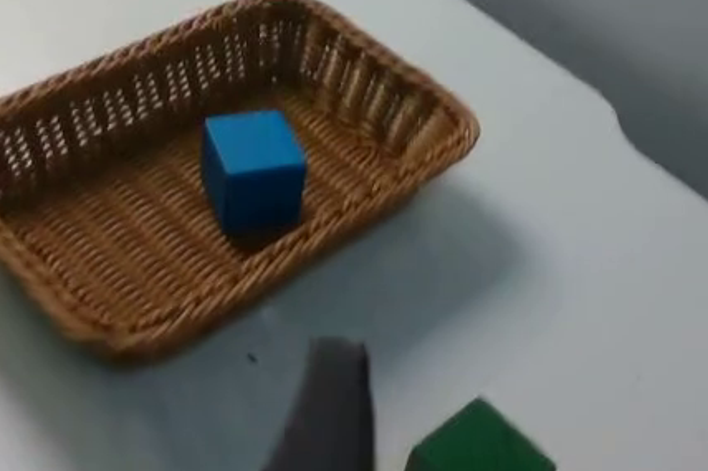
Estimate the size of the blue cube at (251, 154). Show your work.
Real span ≈ 7.4 cm
Endpoints: (246, 112), (262, 232)
Span in pixels = √((262 − 246)² + (232 − 112)²) = 121 px
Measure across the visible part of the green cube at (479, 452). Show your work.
Real span ≈ 6.1 cm
Endpoints: (412, 452), (540, 452)
Span in pixels = 540 − 412 = 128 px
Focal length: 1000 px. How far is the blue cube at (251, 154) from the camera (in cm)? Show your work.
Depth = focal length × real span ÷ span in pixels = 1000 × 7.4 ÷ 121 = 61.2 cm
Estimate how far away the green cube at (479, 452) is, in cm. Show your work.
Depth = focal length × real span ÷ span in pixels = 1000 × 6.1 ÷ 128 = 47.7 cm
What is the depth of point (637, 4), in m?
0.774
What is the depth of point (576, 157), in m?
0.716
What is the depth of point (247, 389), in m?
0.543
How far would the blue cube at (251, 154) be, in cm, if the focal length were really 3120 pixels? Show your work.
Depth = focal length × real span ÷ span in pixels = 3120 × 7.4 ÷ 121 = 190.8 cm
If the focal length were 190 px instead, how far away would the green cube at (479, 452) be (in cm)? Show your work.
Depth = focal length × real span ÷ span in pixels = 190 × 6.1 ÷ 128 = 9.1 cm
